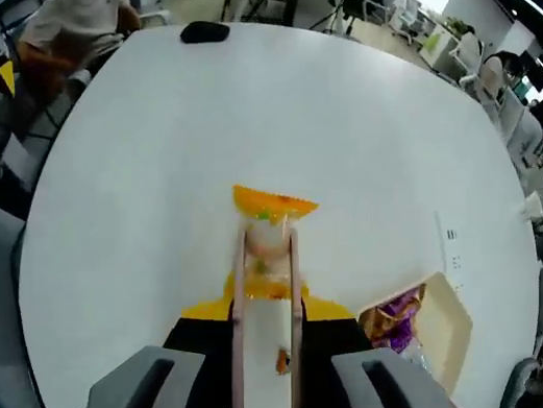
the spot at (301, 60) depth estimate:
13.1 in
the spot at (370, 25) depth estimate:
97.3 in
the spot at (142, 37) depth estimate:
13.0 in
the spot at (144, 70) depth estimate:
11.0 in
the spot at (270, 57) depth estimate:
12.7 in
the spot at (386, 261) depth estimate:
8.3 in
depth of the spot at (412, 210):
9.6 in
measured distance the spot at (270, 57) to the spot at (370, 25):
149.7 in
